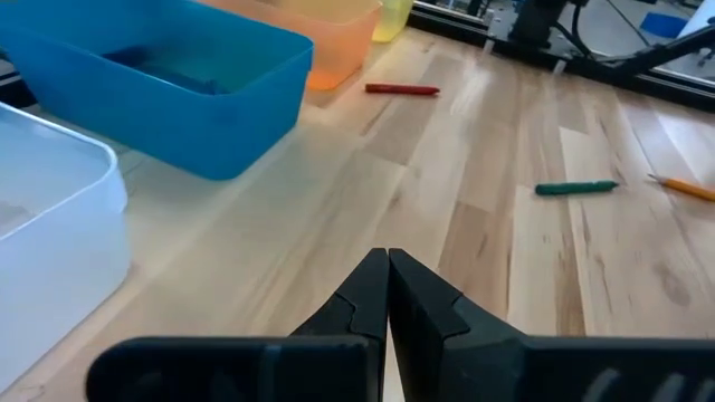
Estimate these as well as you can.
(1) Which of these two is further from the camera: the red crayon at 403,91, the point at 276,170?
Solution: red crayon at 403,91
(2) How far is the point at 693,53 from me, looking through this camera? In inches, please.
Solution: 18.8
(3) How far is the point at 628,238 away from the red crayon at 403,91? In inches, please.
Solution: 9.7
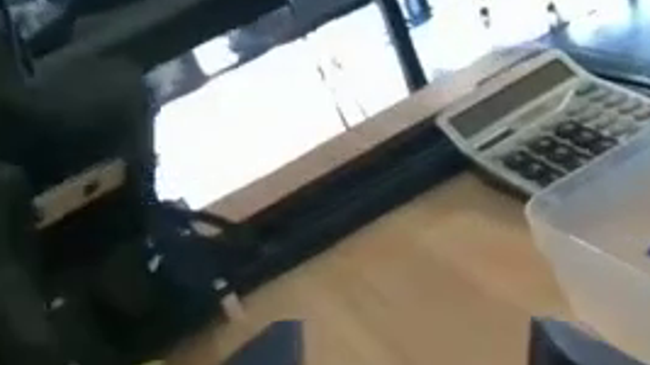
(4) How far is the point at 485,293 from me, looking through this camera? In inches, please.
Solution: 17.5
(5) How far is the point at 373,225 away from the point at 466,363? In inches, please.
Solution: 7.1
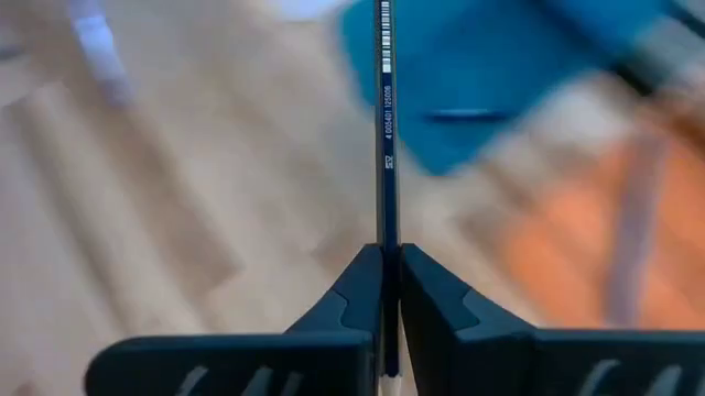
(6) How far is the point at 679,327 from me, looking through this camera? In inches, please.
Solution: 9.0
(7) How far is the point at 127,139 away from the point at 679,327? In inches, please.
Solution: 16.0
